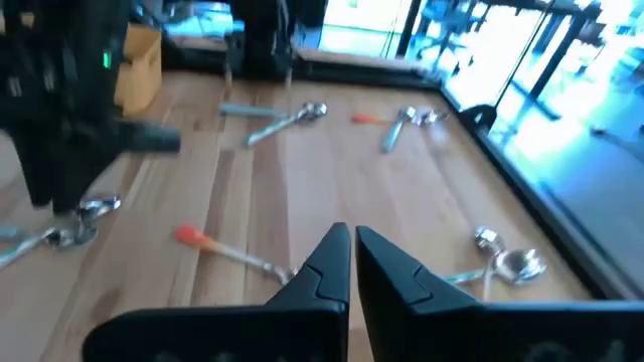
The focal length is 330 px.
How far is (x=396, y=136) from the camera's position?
531 millimetres

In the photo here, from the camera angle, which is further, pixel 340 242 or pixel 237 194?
pixel 237 194

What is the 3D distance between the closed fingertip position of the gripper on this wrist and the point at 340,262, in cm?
3.5

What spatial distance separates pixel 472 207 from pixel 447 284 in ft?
1.320

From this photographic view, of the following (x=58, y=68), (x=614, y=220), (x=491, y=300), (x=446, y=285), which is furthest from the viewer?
(x=614, y=220)

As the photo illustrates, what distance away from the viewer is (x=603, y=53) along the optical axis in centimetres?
351.8

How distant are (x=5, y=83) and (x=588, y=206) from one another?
247.4cm

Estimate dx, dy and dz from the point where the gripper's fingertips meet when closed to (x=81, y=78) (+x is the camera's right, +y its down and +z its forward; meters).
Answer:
(-0.184, -0.091, 0.118)

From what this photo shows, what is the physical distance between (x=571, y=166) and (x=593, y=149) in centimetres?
44.3

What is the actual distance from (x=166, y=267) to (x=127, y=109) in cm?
26.4

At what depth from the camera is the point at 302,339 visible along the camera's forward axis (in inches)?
1.37

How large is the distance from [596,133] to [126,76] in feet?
11.191

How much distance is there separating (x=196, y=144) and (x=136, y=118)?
0.105 meters

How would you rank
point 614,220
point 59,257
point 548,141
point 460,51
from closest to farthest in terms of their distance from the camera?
point 59,257 → point 614,220 → point 548,141 → point 460,51

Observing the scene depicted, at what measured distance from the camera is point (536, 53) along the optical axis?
3464 millimetres

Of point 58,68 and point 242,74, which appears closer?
point 58,68

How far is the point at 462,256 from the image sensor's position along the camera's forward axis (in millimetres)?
367

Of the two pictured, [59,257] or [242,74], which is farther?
[242,74]

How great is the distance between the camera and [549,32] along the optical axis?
3.307m

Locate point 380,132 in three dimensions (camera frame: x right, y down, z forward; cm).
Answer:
(8.7, -8.1, 53.4)

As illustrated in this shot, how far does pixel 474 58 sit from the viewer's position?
11.166ft

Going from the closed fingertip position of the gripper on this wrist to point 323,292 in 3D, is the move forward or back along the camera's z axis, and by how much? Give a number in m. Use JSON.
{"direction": "back", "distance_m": 0.048}

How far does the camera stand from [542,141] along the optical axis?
2467 millimetres

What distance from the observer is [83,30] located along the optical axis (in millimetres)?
220

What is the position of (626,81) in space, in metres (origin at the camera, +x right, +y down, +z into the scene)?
(3.270, -1.095, 3.543)

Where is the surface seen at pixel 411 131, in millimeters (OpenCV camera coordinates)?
(141, -86, 552)

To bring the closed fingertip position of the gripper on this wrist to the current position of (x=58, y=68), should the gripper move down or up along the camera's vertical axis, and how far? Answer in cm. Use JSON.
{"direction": "up", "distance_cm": 9.5}
